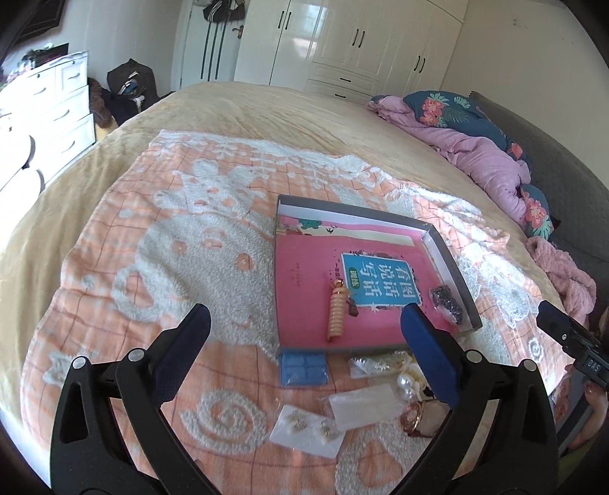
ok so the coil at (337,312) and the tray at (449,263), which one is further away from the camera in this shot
the tray
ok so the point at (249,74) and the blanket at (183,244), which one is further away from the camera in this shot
the point at (249,74)
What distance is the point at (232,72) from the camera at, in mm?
2336mm
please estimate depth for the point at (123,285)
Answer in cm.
21.4cm
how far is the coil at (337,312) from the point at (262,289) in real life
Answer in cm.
9.2cm
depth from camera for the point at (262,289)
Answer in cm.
27.3cm
